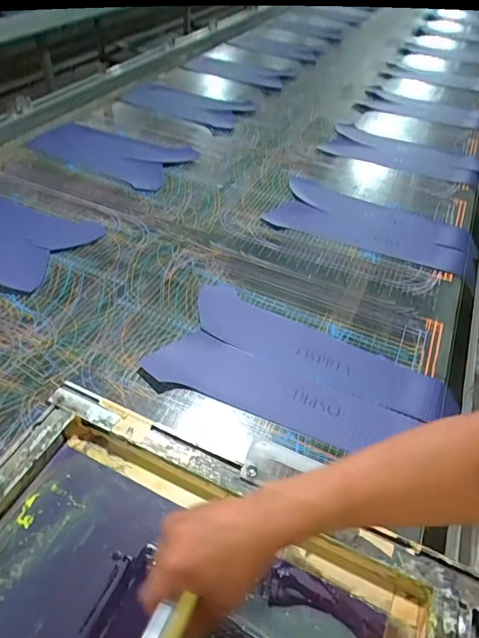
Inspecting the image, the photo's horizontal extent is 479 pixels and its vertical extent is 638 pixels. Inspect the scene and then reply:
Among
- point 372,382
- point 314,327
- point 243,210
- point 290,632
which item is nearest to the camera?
point 290,632

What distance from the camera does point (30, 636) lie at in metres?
0.429

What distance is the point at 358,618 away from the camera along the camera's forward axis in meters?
0.454

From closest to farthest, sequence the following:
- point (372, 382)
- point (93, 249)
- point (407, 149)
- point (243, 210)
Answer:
point (372, 382) → point (93, 249) → point (243, 210) → point (407, 149)

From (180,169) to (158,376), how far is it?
615 mm

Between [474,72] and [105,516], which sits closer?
[105,516]

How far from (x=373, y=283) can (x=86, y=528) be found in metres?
0.605

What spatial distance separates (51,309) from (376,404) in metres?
0.537

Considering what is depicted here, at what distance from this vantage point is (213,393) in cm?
63.7

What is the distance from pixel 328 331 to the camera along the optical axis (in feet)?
2.390

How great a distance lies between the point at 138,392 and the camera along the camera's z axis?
634mm

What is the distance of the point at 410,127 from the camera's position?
125.0 cm

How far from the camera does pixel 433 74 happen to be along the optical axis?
4.795 ft

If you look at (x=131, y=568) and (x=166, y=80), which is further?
(x=166, y=80)

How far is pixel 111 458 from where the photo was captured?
55.9 centimetres

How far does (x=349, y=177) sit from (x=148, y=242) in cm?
51.6

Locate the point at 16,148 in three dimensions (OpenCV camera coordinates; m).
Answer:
(-0.555, -0.425, 1.107)

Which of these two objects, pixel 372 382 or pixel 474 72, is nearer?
pixel 372 382

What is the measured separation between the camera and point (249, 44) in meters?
1.578

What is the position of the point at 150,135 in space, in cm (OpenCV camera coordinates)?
(-23.9, -49.3, 119.5)

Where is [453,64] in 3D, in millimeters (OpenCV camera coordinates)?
(763, -907, 1582)

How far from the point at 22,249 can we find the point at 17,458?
0.454 meters

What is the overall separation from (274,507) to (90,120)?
125.8cm
